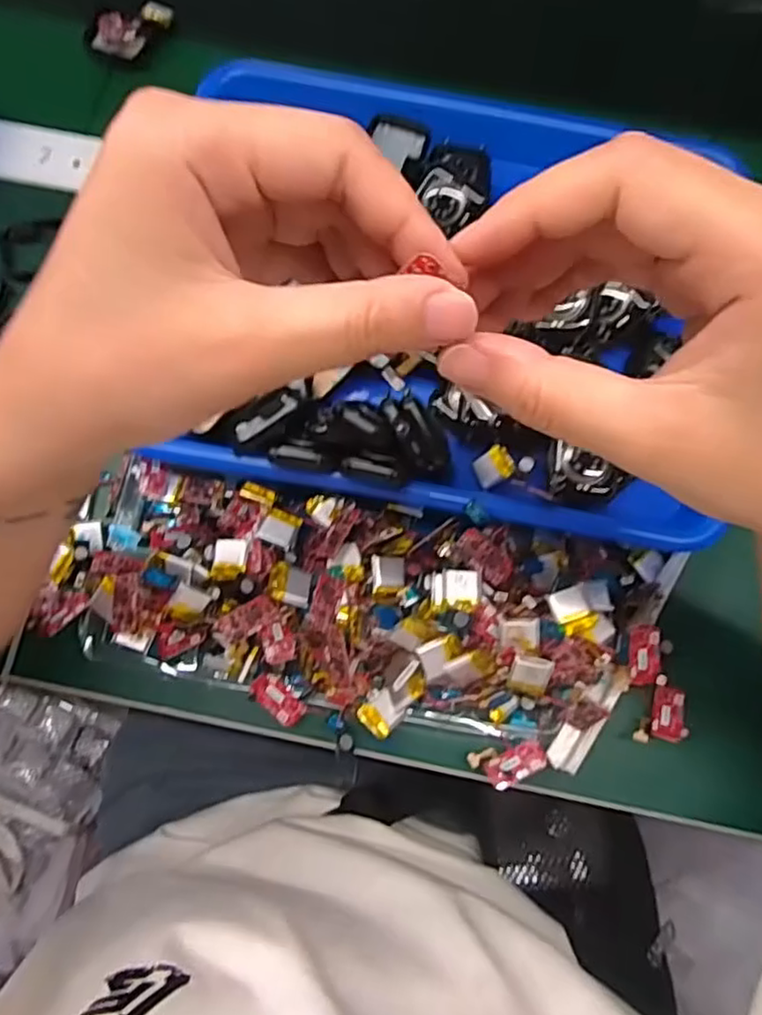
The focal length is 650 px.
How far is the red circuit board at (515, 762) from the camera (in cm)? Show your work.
Edge pixels: (487, 780), (543, 749)
True span ≈ 3.2 cm
Span in the image = √((543 - 487)² + (780 - 749)²) = 64 px
Depth = focal length × true span / span in the image = 650 × 3.2 / 64 = 32.5 cm
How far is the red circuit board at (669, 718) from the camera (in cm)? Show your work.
Edge pixels: (668, 685), (668, 743)
True span ≈ 3.0 cm
Span in the image = 743 - 685 = 58 px
Depth = focal length × true span / span in the image = 650 × 3.0 / 58 = 33.6 cm
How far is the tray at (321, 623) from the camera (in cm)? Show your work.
Edge pixels: (53, 561), (659, 664)
True span ≈ 31.3 cm
Span in the image = √((659 - 53)² + (664 - 561)²) = 615 px
Depth = focal length × true span / span in the image = 650 × 31.3 / 615 = 33.1 cm
